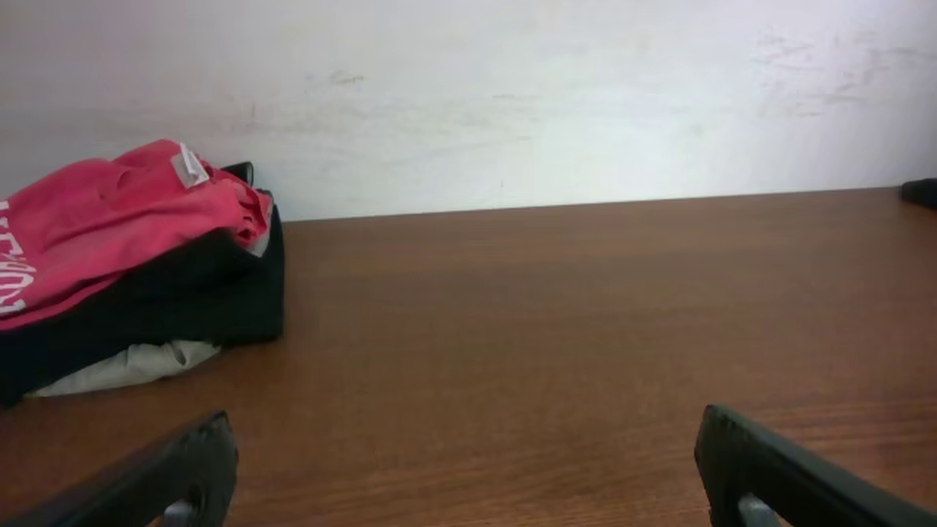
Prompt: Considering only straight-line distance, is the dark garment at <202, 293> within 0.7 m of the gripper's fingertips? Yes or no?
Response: Yes.

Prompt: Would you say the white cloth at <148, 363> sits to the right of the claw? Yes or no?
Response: No.

